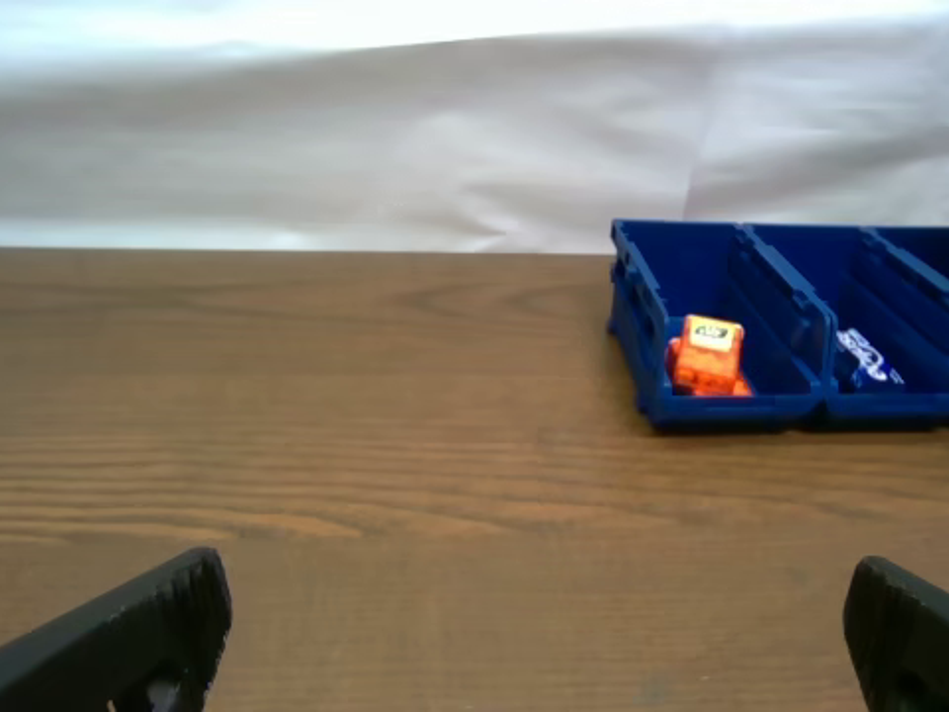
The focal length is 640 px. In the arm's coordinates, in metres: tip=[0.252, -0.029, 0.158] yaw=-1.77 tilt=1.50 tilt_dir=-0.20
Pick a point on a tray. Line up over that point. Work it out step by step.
Tray: pixel (698, 404)
Going straight down, the gripper lands: below the image
Gap right in the image ~ 0.092 m
Gap up in the image ~ 0.246 m
Image right, in the arm's axes = (cos(yaw), sin(yaw)) = (cos(-1.77), sin(-1.77)) = (-0.198, -0.980)
Image up, in the arm's axes = (-sin(yaw), cos(yaw)) = (0.980, -0.198)
Move = gap right * image right + gap up * image up = 0.092 * (-0.198, -0.980) + 0.246 * (0.980, -0.198) = (0.223, -0.139) m
New position = tip + move = (0.252, -0.029) + (0.223, -0.139) = (0.475, -0.168) m
Length of the move = sqrt(0.223**2 + (-0.139)**2) = 0.263 m
Lined up already (within 0.02 m)? 0.263 >= 0.02, so no
